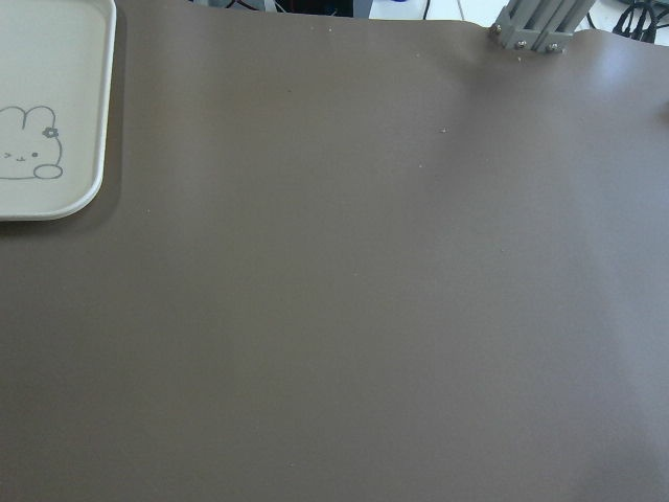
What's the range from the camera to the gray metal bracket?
Depth: 45.1 centimeters.

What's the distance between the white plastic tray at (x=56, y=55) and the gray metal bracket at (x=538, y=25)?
~41.7 centimeters

